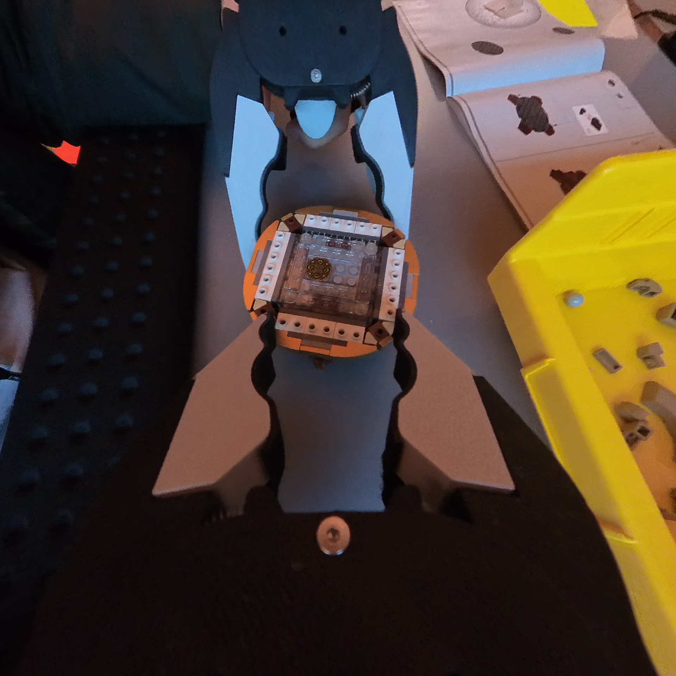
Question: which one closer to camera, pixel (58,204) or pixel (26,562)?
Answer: pixel (26,562)

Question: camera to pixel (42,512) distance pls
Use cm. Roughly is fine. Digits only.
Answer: 14

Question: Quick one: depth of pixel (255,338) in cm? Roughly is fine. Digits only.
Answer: 11

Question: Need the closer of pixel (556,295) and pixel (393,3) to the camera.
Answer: pixel (556,295)

